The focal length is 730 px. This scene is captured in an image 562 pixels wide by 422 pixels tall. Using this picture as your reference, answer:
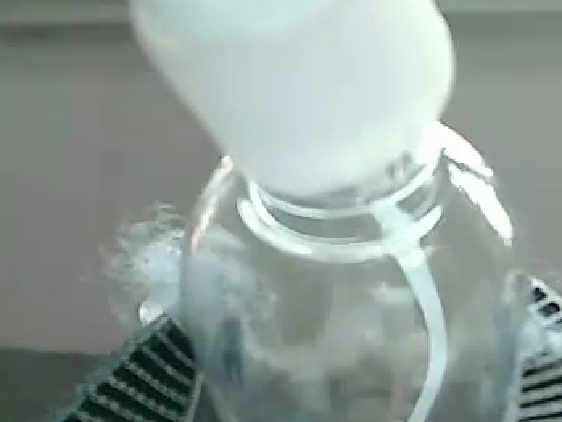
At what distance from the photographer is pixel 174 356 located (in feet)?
0.359

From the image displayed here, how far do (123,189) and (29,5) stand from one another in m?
0.138

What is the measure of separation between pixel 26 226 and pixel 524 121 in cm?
36.5

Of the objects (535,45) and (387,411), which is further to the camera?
(535,45)

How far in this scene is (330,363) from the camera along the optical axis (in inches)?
3.92

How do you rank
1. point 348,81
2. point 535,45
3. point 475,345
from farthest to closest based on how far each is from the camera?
point 535,45
point 475,345
point 348,81

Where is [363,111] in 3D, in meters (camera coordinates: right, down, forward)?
(0.009, -0.011, 0.080)

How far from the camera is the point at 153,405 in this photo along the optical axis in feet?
0.328

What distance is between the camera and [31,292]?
0.571 m

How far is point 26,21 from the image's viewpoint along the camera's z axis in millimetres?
491

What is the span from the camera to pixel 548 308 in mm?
106

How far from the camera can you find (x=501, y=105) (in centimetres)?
43.4

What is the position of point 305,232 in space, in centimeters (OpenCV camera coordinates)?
(0.3, 0.3, 9.5)

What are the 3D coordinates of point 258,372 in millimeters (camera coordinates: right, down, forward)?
(-3, 23, 104)

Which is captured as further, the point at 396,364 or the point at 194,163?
the point at 194,163

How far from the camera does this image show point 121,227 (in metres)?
0.532

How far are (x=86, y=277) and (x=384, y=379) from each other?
0.482m

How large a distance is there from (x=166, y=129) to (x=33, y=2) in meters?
0.119

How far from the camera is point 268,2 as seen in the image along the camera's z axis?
67 mm

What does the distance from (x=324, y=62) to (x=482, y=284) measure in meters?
0.041

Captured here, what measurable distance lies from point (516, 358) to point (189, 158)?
1.362 ft

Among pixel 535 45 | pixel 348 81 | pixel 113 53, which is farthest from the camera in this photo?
pixel 113 53

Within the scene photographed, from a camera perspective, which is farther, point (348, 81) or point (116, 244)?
point (116, 244)
